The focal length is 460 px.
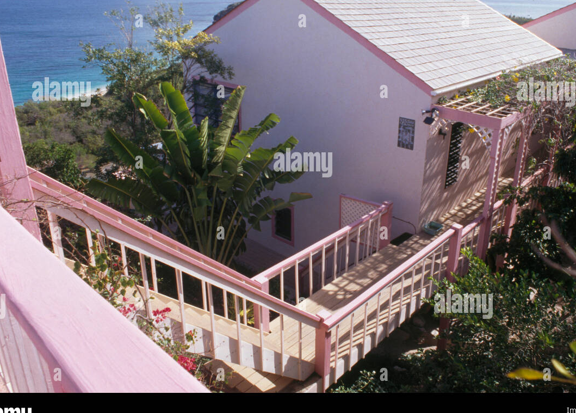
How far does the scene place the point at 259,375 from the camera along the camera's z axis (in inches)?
227

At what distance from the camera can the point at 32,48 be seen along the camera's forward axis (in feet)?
232

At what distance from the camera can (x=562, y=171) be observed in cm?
792

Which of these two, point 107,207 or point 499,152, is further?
point 499,152

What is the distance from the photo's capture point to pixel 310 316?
514 centimetres

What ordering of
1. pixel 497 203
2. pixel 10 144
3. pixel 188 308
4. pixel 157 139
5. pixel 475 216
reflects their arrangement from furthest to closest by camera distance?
pixel 157 139 > pixel 475 216 > pixel 497 203 > pixel 188 308 > pixel 10 144

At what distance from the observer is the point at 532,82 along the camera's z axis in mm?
8691

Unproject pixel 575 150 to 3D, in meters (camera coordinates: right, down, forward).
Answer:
(4.91, -0.96, 7.67)

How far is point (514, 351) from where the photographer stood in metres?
5.08

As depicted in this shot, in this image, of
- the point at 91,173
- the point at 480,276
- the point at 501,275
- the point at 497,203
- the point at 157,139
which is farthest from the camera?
the point at 91,173

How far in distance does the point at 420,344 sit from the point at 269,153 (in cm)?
432

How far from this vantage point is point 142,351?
0.96 metres

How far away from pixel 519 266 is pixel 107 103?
1134 cm

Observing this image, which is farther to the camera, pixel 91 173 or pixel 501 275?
pixel 91 173

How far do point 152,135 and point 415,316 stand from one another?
8.55 m

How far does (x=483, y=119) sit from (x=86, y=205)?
6571mm

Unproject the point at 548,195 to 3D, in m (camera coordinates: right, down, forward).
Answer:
(4.53, -0.19, 7.86)

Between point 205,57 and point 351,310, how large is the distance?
28.8ft

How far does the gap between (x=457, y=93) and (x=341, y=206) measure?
11.3 ft

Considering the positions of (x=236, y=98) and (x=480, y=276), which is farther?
(x=236, y=98)

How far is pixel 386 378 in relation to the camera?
650 centimetres

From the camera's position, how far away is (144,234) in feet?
12.1

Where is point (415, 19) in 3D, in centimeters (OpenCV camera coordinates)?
(318, -466, 1123)
